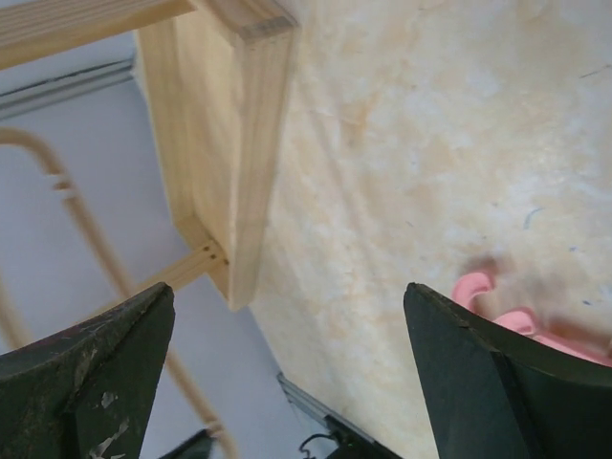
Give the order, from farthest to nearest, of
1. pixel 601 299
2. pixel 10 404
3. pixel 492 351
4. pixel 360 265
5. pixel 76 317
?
pixel 76 317 > pixel 360 265 > pixel 601 299 > pixel 492 351 > pixel 10 404

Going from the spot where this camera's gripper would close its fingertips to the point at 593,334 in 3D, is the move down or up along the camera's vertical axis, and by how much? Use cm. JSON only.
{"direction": "down", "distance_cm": 4.1}

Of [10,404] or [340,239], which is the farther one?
[340,239]

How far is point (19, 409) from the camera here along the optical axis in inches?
2.50

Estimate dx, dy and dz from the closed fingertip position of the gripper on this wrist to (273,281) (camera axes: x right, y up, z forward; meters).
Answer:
(-0.049, -0.063, 0.522)

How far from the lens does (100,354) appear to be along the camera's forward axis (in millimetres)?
90

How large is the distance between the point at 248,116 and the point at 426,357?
11.72 inches

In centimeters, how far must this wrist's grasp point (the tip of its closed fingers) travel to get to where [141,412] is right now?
6.1

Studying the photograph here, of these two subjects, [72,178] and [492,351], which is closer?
[492,351]

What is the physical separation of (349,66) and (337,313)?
32.0 centimetres

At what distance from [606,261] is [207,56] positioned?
0.434 m

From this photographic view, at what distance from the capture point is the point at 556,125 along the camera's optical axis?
207 mm

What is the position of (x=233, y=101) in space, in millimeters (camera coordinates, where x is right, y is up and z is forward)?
(-63, 112, 363)

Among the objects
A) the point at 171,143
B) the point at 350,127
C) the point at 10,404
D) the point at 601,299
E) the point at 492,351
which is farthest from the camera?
the point at 171,143

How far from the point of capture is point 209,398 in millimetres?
878

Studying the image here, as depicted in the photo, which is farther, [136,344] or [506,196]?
[506,196]

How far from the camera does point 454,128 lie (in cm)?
25.7

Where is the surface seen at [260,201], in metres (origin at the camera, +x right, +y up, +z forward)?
(-0.056, 0.035, 0.509)

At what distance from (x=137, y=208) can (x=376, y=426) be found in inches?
23.27

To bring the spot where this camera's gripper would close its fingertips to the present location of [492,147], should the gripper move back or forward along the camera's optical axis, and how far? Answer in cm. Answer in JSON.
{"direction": "forward", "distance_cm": 9.2}

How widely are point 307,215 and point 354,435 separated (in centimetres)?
42.9

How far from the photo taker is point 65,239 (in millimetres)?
756

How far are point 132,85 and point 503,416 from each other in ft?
2.944

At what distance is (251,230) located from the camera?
0.561 m

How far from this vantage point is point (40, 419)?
6.9 cm

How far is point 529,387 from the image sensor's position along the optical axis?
7.2cm

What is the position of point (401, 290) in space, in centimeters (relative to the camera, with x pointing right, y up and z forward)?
(8.9, -5.7, 38.8)
